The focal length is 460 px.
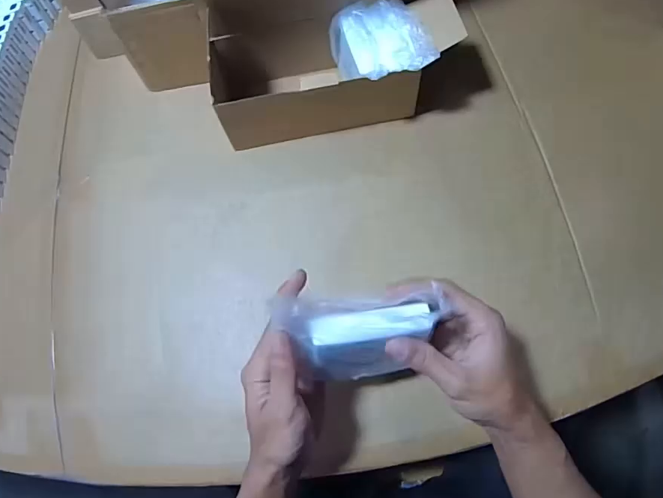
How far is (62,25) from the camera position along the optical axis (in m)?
0.604

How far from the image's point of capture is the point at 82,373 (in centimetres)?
45.9

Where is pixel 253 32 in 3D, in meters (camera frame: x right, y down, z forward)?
(-0.088, -0.238, 0.469)

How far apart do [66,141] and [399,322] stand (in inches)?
20.36

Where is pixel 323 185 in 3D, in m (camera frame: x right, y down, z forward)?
(-0.009, -0.069, 0.506)

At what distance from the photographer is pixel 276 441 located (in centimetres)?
31.9

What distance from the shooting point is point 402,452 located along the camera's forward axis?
40.9cm

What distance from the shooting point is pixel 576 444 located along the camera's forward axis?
123.5cm

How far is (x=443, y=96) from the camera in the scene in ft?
1.715

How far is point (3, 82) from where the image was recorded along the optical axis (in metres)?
0.523

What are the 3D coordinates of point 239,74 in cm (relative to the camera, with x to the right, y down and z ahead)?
(-11.3, -20.9, 52.3)

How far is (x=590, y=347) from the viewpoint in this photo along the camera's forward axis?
0.418m

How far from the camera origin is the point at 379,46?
430 mm
